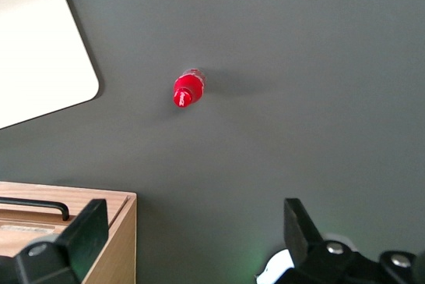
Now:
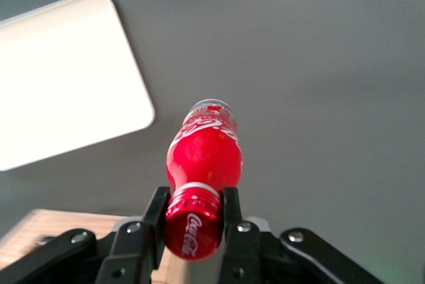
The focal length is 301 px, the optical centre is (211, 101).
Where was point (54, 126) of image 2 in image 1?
[10, 99]
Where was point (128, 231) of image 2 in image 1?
on the gripper
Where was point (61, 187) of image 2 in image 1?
[17, 158]
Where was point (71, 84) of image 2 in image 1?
[24, 59]
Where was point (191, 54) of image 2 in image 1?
[132, 30]
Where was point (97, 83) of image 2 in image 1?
[47, 58]
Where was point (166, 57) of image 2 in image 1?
[110, 33]
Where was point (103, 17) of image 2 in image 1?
out of view
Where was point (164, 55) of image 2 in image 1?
[108, 31]
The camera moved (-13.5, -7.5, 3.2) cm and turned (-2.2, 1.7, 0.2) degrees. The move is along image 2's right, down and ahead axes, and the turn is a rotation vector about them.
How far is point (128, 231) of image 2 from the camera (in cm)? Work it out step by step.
In image 1: it moves with the camera, so can't triangulate
Depth ≈ 10.7 cm
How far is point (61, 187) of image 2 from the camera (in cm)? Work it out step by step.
In image 1: (17, 158)
Lens distortion: small
Corrected for the turn = (17, 158) rotated by (2.2, -1.7, -0.2) degrees = (6, 148)
Parallax in x = 6 − 61 = -55 px
Pixels from centre = 6 − 211 = -205 px
Depth = (focal length × move right − pixels from centre × move ahead) / parallax = (301 × (-13.5) − (-205) × 3.2) / (-55) = (-4063.5 − (-656)) / (-55) = -3407.5 / (-55) = 62.0 cm
